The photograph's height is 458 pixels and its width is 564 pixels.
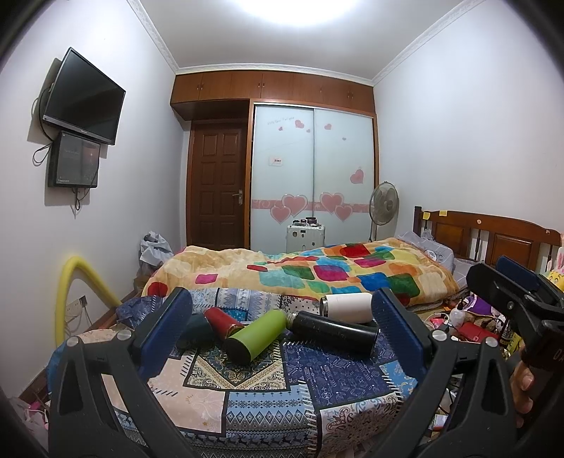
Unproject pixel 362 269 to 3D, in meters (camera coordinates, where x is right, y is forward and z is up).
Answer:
(0.416, 1.066, -0.221)

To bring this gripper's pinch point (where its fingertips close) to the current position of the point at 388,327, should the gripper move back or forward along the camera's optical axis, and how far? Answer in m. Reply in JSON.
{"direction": "back", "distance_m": 0.041}

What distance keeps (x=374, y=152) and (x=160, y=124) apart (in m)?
2.528

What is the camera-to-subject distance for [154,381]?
0.864 feet

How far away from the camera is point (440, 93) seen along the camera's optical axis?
114.8cm

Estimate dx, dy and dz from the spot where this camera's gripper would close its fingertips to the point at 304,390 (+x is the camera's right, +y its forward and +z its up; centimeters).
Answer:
(3.7, 15.8, -24.2)

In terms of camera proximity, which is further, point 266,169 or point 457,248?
point 266,169

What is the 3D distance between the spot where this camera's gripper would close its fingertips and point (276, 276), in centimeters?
75.8

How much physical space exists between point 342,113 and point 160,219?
2.471 meters

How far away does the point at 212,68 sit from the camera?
6.614 feet

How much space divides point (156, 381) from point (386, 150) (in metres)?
2.656

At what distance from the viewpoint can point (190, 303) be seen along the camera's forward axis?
10.7 centimetres

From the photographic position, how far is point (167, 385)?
0.857ft

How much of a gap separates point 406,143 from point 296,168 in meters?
1.219

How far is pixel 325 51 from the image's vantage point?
173.2cm

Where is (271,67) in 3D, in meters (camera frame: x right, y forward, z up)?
(-0.131, 2.081, 1.917)

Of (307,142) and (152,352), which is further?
(307,142)

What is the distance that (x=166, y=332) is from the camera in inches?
3.09

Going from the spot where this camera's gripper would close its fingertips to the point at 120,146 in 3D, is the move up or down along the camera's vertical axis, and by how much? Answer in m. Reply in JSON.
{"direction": "up", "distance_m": 0.670}

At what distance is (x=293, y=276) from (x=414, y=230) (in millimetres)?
1409

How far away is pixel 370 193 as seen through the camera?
243.4 cm

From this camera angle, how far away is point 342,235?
2453 mm

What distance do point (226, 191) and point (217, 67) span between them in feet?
5.534

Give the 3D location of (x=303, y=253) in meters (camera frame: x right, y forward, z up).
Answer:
(0.133, 1.360, -0.169)

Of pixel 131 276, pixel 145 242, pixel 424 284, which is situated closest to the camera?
pixel 424 284

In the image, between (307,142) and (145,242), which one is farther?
(307,142)

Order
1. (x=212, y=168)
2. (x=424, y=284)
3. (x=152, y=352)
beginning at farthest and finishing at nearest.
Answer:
(x=212, y=168)
(x=424, y=284)
(x=152, y=352)
